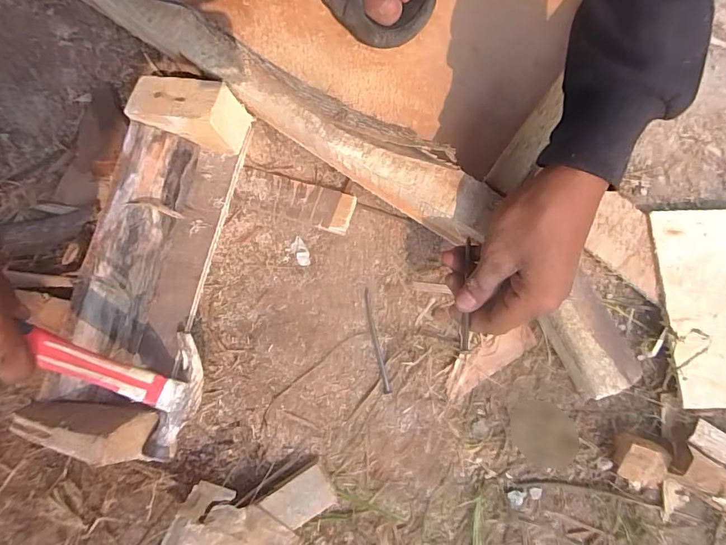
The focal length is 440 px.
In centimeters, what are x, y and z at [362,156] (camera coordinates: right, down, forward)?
(0.0, -9.5, 36.1)

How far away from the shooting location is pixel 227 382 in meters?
0.412

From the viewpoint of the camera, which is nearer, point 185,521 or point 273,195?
point 185,521

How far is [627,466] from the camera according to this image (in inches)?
15.06

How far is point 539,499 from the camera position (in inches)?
15.68

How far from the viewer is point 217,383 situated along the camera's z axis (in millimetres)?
413

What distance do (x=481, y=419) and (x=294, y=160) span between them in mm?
310

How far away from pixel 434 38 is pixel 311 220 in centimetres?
21.9

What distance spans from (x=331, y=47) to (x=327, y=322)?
0.273 metres

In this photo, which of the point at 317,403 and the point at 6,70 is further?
the point at 6,70

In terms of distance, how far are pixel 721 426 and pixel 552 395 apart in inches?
5.54

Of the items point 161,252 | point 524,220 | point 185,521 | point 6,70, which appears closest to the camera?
point 524,220

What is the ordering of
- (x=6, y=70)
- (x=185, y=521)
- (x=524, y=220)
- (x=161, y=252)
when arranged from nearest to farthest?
(x=524, y=220)
(x=185, y=521)
(x=161, y=252)
(x=6, y=70)

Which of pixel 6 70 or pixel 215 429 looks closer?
pixel 215 429

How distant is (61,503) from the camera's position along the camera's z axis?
1.193 ft

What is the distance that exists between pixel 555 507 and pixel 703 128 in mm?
410

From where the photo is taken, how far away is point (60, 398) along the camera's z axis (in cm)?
35.9

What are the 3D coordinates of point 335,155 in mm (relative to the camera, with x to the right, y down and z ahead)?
(-24, -102, 382)

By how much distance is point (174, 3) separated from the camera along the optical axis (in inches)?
15.23

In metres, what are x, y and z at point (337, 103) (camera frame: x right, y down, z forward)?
(-0.022, -0.144, 0.373)

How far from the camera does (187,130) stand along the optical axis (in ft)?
1.281

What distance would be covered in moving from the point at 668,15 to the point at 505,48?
7.90 inches

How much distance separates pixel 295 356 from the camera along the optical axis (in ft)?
1.339
